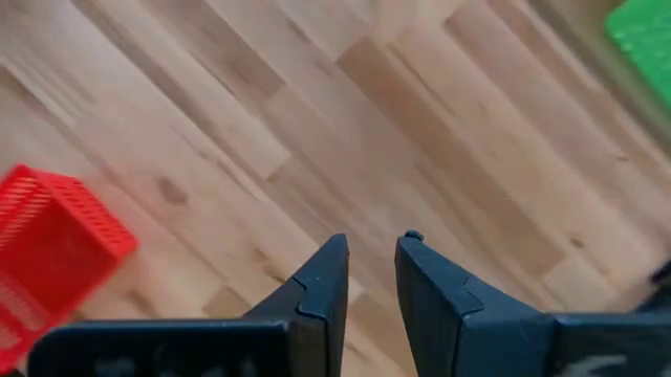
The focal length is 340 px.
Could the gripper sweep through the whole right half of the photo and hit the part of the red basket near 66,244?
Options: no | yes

no

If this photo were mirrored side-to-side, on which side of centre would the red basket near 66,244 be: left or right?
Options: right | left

right

